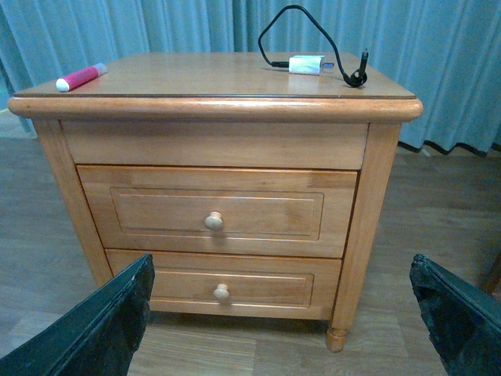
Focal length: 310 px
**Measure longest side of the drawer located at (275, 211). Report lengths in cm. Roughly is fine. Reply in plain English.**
Best guess, 37 centimetres.

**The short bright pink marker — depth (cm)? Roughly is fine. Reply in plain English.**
40 centimetres.

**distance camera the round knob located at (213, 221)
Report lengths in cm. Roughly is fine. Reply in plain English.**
42 centimetres, roughly.

